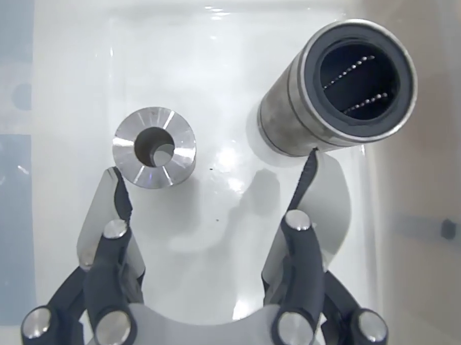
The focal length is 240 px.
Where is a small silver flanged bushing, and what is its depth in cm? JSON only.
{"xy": [154, 143], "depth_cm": 11.9}
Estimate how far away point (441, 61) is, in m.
0.106
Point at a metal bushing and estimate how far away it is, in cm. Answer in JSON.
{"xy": [348, 89], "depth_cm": 11.3}
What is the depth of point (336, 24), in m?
0.095
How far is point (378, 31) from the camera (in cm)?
9.4
